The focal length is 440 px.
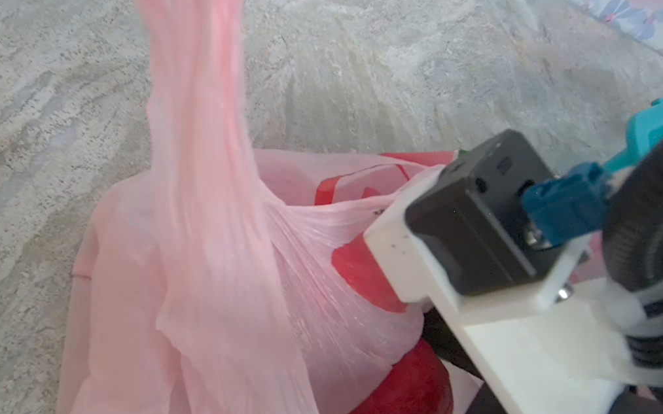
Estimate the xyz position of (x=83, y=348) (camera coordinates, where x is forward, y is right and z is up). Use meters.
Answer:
(0.176, -0.109, -0.058)

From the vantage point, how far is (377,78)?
34.5cm

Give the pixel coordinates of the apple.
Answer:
[396,409]

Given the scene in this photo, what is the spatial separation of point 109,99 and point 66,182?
0.05 metres

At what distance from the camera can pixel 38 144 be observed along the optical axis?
0.632 ft

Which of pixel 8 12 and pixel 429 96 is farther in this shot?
pixel 429 96

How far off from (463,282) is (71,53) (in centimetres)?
21.7

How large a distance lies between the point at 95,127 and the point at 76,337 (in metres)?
0.10

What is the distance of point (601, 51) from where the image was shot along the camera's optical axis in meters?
0.57

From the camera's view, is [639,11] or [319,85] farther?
[639,11]

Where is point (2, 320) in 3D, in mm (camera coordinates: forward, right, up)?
(162, -138, -44)

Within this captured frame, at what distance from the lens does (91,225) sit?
7.57 inches

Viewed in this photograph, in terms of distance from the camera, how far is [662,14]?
2.162 feet

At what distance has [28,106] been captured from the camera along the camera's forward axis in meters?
0.20

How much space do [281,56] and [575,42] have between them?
1.284ft

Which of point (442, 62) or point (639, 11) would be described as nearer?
point (442, 62)

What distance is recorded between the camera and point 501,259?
118 mm

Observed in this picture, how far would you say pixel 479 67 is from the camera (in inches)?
16.66
